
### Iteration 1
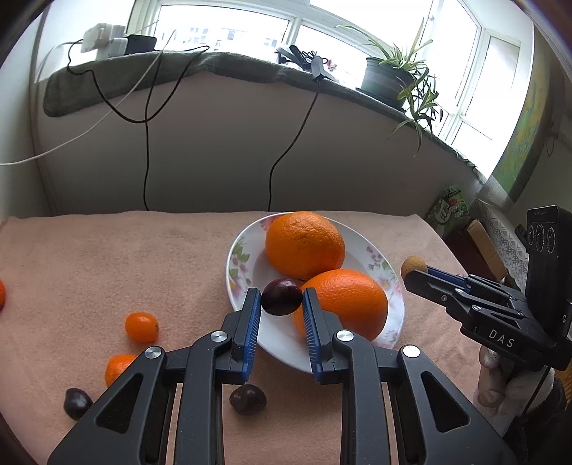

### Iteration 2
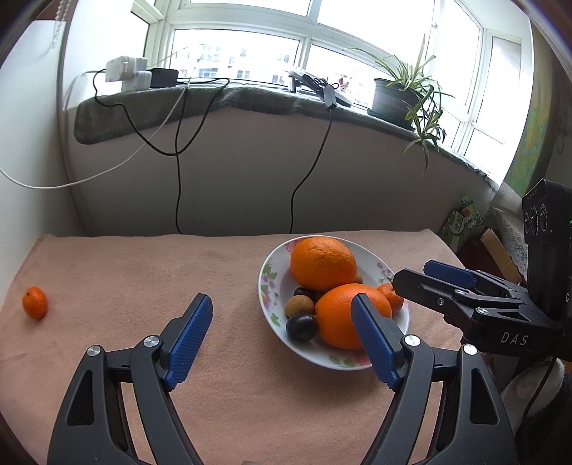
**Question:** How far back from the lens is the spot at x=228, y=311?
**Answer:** About 8.5in from the camera.

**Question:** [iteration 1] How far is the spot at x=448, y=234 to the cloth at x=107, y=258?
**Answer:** Best guess: 38.0in.

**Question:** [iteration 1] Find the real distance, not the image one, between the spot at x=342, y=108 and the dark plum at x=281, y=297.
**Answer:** Approximately 15.2in.

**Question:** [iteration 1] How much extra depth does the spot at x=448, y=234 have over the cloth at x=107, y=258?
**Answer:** 19.9in, approximately.

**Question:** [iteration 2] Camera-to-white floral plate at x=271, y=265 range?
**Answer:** Its depth is about 9.5in.

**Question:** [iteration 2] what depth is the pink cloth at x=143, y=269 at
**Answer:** Looks like 9.0in.

